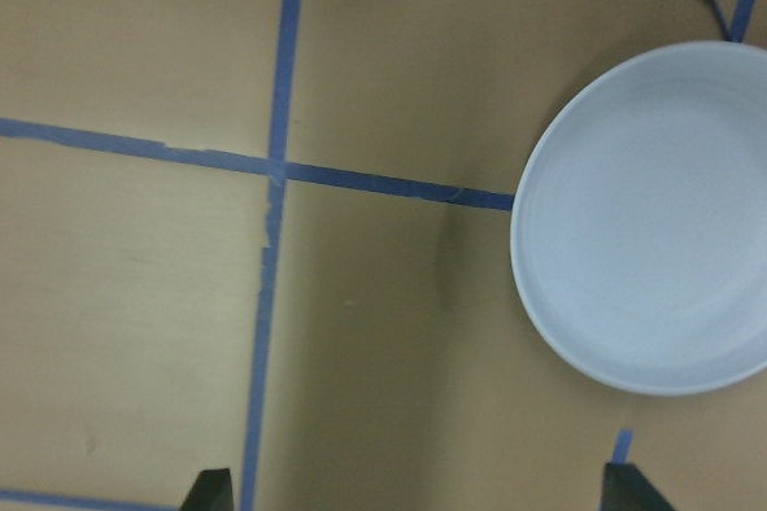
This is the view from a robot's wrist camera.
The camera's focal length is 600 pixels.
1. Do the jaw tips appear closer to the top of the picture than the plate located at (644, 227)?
No.
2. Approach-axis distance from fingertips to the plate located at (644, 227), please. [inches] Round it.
8 in or so.
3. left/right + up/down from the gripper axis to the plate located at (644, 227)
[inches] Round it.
Go 6 in to the right and 2 in up.
